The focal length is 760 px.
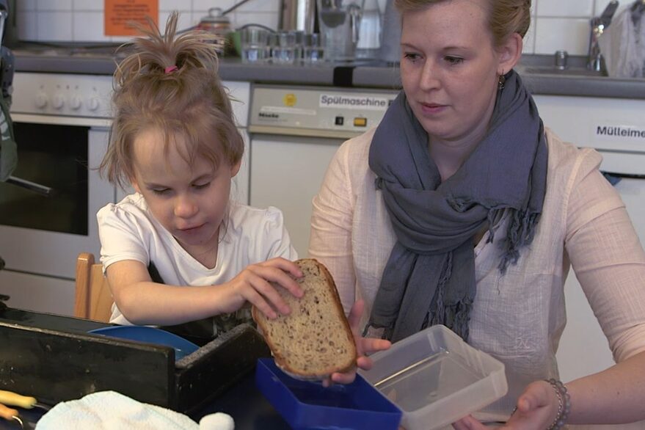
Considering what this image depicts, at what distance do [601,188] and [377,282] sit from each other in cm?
40

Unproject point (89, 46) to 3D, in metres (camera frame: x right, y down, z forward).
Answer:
(-0.93, -0.67, 3.03)

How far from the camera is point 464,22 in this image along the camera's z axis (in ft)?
3.71

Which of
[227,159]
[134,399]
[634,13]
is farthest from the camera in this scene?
[634,13]

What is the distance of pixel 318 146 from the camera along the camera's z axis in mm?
2158

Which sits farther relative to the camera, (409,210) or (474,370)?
(409,210)

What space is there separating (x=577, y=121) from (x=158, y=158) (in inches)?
48.9

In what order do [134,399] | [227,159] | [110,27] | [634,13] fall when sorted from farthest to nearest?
[110,27] > [634,13] > [227,159] > [134,399]

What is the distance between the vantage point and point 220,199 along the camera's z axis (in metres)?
1.09

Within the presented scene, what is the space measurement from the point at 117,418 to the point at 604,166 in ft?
5.12

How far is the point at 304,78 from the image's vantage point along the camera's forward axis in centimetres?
212

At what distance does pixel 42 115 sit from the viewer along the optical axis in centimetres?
245

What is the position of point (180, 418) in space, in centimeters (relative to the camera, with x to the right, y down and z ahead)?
(-13, 19, 70)

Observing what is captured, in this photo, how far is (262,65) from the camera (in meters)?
2.15

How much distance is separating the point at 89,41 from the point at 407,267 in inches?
88.4

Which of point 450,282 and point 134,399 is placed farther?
point 450,282

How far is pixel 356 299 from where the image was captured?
53.1 inches

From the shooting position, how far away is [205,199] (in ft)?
3.54

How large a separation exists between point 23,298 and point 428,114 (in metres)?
1.91

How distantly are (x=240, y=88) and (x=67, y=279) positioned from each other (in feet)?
2.96

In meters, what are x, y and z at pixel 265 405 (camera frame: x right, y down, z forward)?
(-0.06, 0.20, 0.78)

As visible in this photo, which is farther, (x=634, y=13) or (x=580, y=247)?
(x=634, y=13)

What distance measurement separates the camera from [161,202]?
107cm
